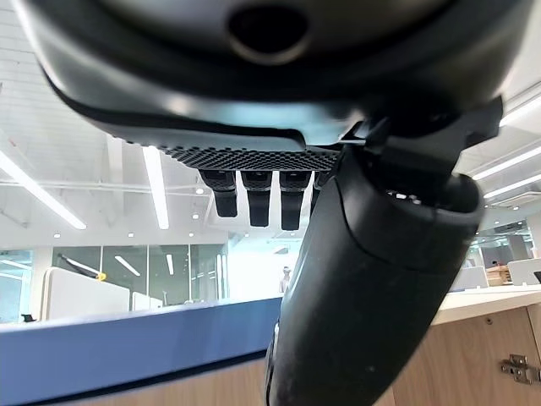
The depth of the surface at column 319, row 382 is 7 centimetres.
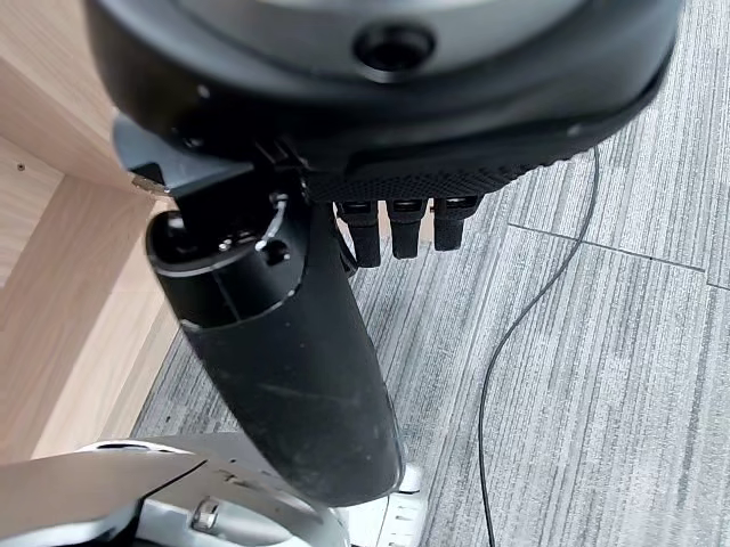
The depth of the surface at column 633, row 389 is 50 centimetres.
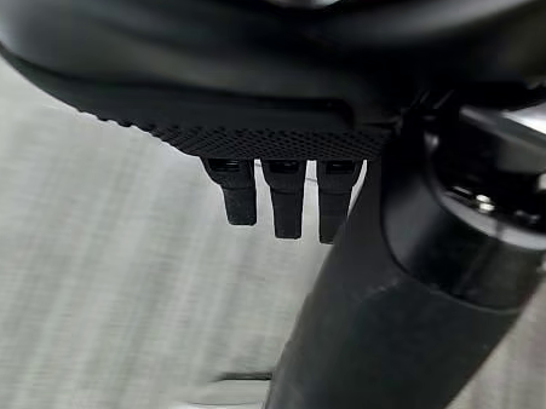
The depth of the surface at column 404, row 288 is 7 centimetres.
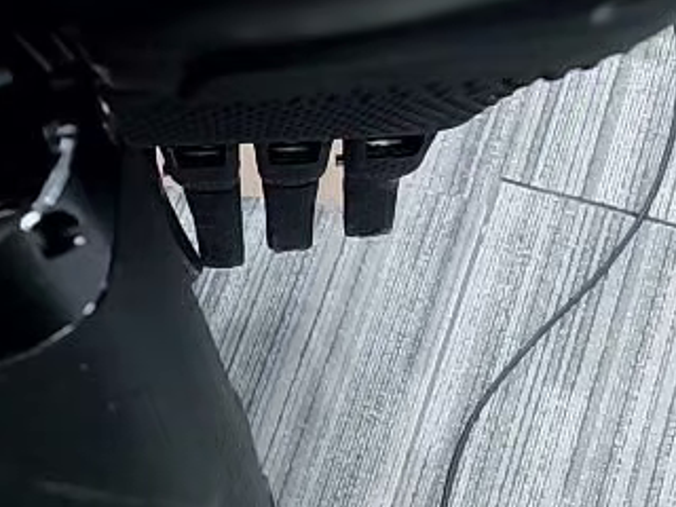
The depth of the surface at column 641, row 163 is 64 centimetres.
